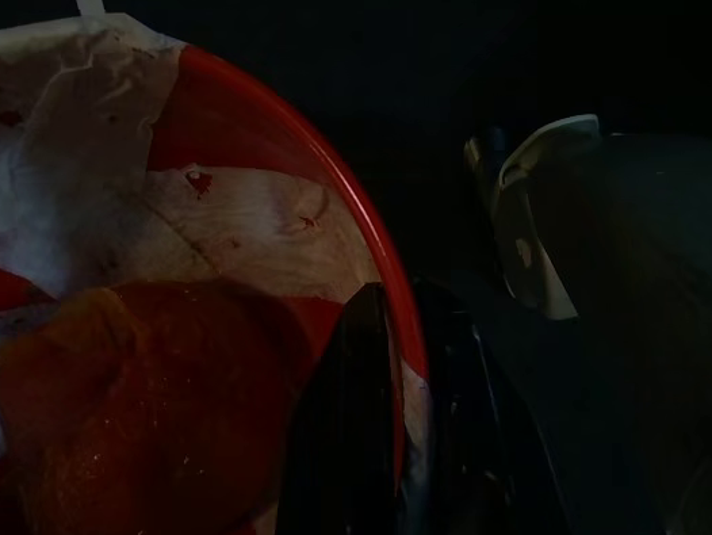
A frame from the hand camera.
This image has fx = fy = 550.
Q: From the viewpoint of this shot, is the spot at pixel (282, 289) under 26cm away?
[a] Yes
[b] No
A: [a] Yes
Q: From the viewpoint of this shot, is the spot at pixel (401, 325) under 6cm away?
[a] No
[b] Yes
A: [a] No
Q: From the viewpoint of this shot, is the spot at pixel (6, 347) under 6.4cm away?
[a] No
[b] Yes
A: [a] No
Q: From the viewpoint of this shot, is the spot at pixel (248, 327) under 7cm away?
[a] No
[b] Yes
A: [a] No
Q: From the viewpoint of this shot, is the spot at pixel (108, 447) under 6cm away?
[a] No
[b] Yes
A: [a] No
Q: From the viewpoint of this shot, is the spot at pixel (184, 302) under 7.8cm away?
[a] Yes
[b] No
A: [b] No
